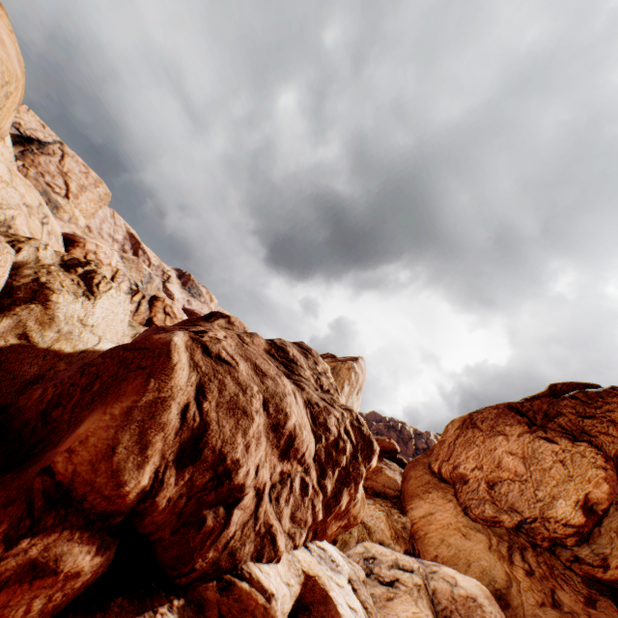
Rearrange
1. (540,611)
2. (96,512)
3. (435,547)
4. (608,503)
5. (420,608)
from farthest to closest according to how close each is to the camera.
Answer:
(435,547), (540,611), (608,503), (420,608), (96,512)

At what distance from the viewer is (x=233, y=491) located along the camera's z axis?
1051 cm

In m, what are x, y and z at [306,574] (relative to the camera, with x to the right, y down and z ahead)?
(-0.09, 9.85, 11.48)

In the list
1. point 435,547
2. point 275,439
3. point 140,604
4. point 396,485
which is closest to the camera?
point 140,604

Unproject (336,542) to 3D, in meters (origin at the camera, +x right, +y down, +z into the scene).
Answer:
(1.81, 15.38, 20.38)

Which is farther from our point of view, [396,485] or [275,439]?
[396,485]

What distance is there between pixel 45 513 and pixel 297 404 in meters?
9.96

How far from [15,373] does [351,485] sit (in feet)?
60.6

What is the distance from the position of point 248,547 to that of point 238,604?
1562 mm

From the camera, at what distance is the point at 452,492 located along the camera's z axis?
2867 centimetres

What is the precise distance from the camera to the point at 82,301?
1889 centimetres

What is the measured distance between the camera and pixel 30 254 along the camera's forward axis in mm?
18531

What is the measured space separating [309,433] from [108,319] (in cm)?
1563

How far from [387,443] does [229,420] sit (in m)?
37.0

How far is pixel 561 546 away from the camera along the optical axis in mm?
22188

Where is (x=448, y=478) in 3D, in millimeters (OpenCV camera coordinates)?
(13152, 15973, 29125)

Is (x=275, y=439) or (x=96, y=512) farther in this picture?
(x=275, y=439)

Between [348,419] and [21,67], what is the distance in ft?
62.5

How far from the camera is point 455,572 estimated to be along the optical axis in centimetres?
2022

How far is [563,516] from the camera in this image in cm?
2088

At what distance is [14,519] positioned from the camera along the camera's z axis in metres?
7.22

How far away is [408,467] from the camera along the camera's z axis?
3350cm

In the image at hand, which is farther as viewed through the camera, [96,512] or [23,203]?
[23,203]
